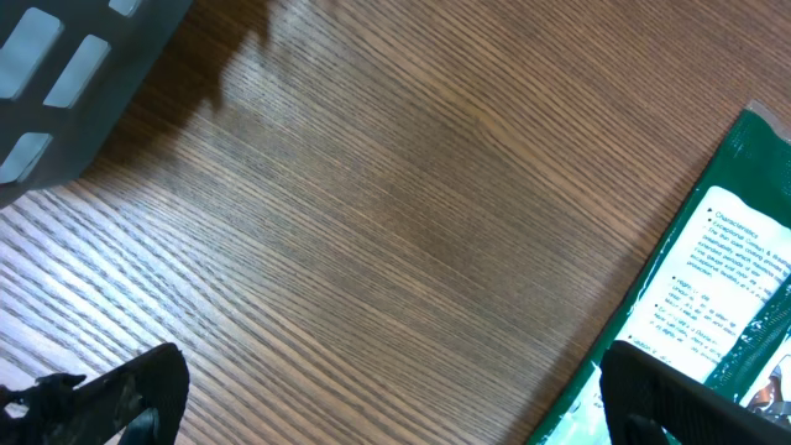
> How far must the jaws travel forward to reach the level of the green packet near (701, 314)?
3.0 inches
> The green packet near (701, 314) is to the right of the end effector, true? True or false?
True
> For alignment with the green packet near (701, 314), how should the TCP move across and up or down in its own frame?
Right 5.5 inches, then down 1.8 inches
